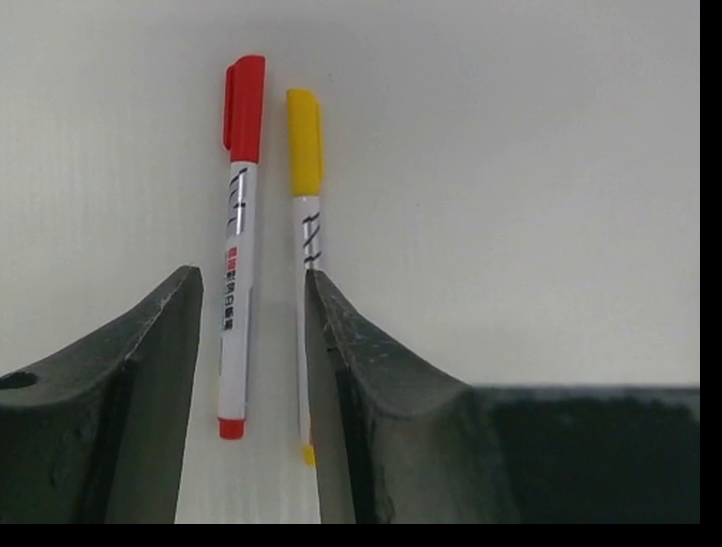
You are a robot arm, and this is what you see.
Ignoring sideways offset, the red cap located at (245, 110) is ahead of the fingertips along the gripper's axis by 82 mm.
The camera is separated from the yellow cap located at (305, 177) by 212 mm.
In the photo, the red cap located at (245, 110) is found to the left of the gripper.
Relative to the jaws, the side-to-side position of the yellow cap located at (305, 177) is 10 mm right.
